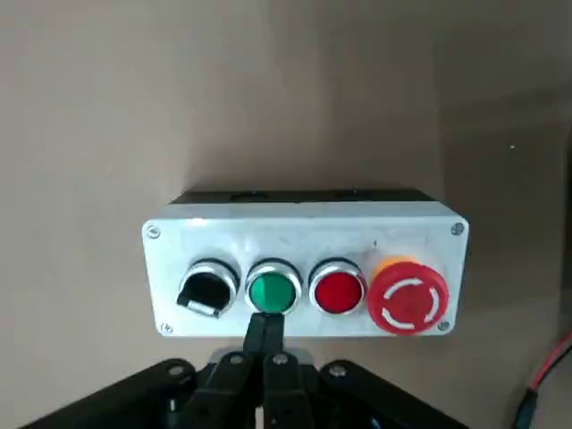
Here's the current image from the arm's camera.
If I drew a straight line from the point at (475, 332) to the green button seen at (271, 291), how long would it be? 19.2 cm
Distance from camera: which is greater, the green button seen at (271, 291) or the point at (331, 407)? The green button seen at (271, 291)
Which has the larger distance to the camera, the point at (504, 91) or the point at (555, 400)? The point at (555, 400)
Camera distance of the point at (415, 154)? 23.2 cm
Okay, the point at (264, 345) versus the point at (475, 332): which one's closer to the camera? The point at (264, 345)
